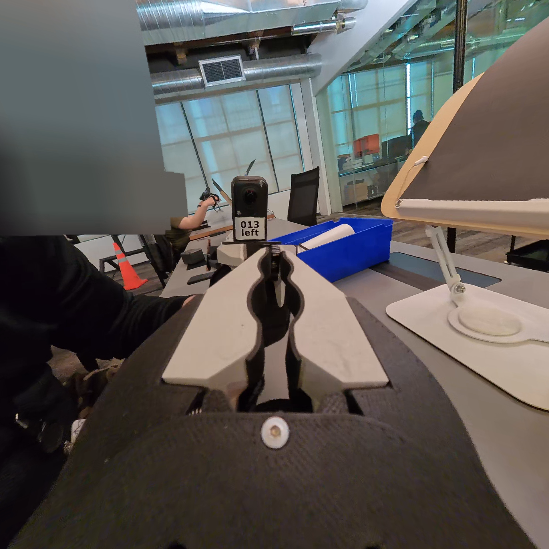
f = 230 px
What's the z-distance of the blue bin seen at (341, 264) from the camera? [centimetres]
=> Maybe 53.6 centimetres.
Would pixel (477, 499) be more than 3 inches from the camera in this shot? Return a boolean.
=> False
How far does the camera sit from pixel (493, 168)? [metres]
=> About 0.252 metres from the camera.
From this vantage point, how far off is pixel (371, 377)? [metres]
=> That's 0.065 metres.
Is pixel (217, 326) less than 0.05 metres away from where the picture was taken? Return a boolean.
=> False
